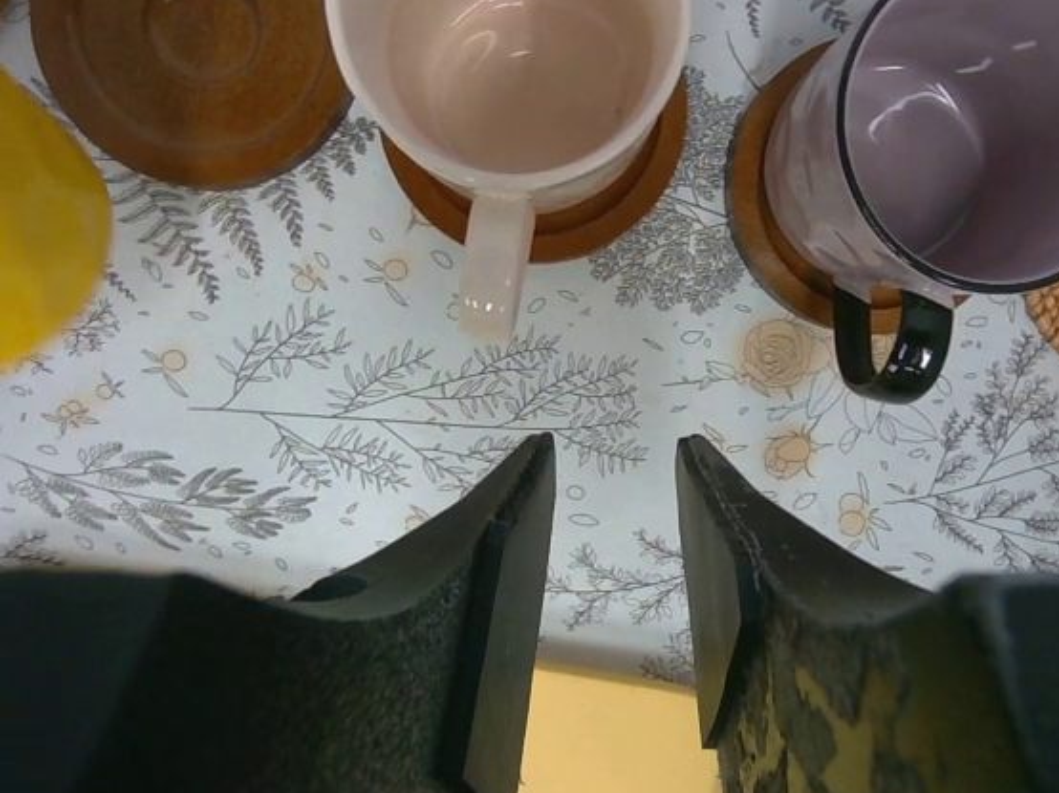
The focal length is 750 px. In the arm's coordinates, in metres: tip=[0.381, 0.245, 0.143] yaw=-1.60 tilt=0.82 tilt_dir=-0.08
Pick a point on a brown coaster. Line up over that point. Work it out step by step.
Brown coaster: pixel (184, 50)
Spot straight below the gripper: (599, 389)
Offset right in the image ~ -0.144 m
Offset up in the image ~ 0.121 m
Image right, in the arm's axes = (cos(yaw), sin(yaw)) = (cos(-1.60), sin(-1.60)) = (-0.029, -1.000)
Image up, in the arm's axes = (-sin(yaw), cos(yaw)) = (1.000, -0.029)
Move = offset right * image right + offset up * image up = -0.144 * (-0.029, -1.000) + 0.121 * (1.000, -0.029) = (0.125, 0.140) m
New position = tip + move = (0.381, 0.245) + (0.125, 0.140) = (0.506, 0.385) m
Length of the move = sqrt(0.125**2 + 0.140**2) = 0.188 m
Already lined up (within 0.02 m)? 0.188 >= 0.02, so no
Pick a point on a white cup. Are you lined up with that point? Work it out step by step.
White cup: pixel (507, 27)
Spot straight below the gripper: (599, 389)
Offset right in the image ~ -0.032 m
Offset up in the image ~ 0.128 m
Image right, in the arm's axes = (cos(yaw), sin(yaw)) = (cos(-1.60), sin(-1.60)) = (-0.029, -1.000)
Image up, in the arm's axes = (-sin(yaw), cos(yaw)) = (1.000, -0.029)
Move = offset right * image right + offset up * image up = -0.032 * (-0.029, -1.000) + 0.128 * (1.000, -0.029) = (0.129, 0.028) m
New position = tip + move = (0.381, 0.245) + (0.129, 0.028) = (0.510, 0.273) m
Length of the move = sqrt(0.129**2 + 0.028**2) = 0.132 m
Lined up (within 0.02 m)? 0.132 >= 0.02, so no
